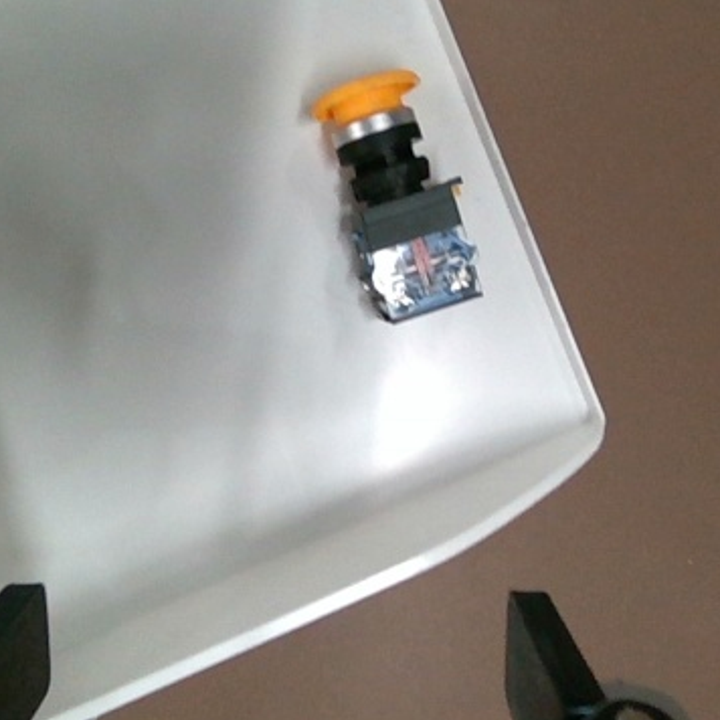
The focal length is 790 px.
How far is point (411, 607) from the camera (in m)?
0.496
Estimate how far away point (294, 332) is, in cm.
29.4
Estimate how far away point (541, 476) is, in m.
0.272
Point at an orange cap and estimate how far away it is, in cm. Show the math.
Location: (375, 94)
Edges: (312, 113), (416, 81)
Size in pixels = √((416 - 312)² + (113 - 81)²) = 109 px
Actual size ≈ 3.7 cm
Depth = focal length × actual size / size in pixels = 790 × 3.7 / 109 = 26.8 cm
